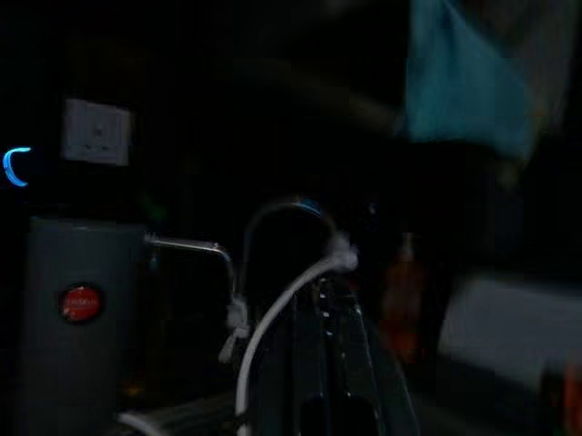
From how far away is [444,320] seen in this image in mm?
800

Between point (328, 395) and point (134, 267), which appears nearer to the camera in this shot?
point (328, 395)

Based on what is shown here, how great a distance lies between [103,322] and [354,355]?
0.40 m

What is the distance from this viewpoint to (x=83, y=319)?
1.255ft

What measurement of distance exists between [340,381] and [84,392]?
1.424 ft

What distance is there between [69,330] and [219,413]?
0.755ft

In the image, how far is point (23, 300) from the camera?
1.255 feet

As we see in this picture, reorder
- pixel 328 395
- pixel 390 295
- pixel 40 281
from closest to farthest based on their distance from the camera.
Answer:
pixel 328 395 < pixel 40 281 < pixel 390 295

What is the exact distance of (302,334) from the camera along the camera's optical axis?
3.29 inches

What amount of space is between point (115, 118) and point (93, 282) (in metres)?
0.24

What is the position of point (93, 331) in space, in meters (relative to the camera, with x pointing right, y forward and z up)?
(-0.217, 0.391, -0.121)

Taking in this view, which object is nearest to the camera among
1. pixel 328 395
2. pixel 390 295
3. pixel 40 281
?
pixel 328 395

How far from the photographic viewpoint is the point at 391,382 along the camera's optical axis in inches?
2.74

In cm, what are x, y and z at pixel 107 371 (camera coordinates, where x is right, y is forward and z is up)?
(-21.2, 41.1, -17.1)

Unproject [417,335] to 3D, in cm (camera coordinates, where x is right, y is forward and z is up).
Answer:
(26.2, 79.5, -25.2)

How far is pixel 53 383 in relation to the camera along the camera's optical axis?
1.256ft

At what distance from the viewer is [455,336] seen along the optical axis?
0.79 m

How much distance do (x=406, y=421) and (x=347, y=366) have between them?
1.4 centimetres

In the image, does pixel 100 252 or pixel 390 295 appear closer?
pixel 100 252

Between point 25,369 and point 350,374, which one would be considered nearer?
point 350,374

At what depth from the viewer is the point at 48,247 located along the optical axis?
368 mm

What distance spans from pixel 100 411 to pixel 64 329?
11.0 cm

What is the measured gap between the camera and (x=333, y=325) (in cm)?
8.5
